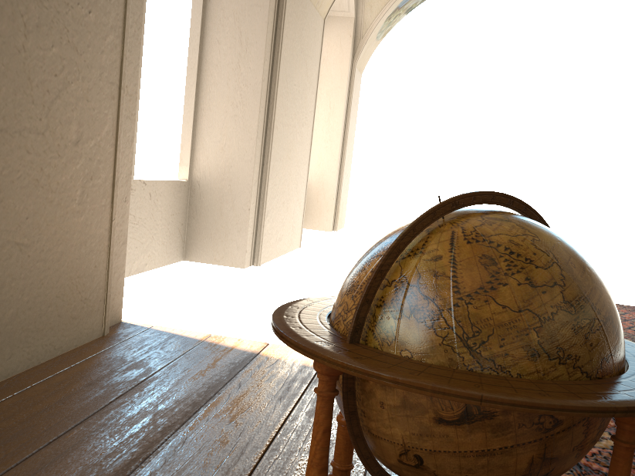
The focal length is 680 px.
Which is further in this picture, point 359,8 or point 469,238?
point 359,8

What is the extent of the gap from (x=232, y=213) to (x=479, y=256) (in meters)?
7.88

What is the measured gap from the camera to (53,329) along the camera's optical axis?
457cm

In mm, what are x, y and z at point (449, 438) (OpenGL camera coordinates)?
(350, -531, -1799)

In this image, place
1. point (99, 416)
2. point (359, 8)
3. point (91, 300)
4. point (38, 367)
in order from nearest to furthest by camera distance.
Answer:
point (99, 416)
point (38, 367)
point (91, 300)
point (359, 8)

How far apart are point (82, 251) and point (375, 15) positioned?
13542 millimetres

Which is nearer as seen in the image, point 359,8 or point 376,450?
point 376,450

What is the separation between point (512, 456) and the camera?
180 cm

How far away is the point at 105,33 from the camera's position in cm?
483

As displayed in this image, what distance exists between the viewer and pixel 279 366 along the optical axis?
5.02 meters

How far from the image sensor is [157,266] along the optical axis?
8830 mm

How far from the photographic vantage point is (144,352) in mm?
4970

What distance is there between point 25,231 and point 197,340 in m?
1.80

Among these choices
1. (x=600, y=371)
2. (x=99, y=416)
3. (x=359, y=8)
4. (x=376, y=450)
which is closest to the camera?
(x=600, y=371)

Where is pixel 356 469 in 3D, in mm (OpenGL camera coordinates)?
(193, -1159, -3382)

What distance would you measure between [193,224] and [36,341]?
17.6 feet

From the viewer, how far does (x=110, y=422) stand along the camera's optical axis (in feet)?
11.9

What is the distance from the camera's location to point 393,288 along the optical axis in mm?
1906

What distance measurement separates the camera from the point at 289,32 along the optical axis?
1016 centimetres

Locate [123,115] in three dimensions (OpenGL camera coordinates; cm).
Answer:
(-148, 93, -523)

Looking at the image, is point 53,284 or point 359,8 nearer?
point 53,284

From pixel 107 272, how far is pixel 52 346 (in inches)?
33.0

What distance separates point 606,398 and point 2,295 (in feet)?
11.3
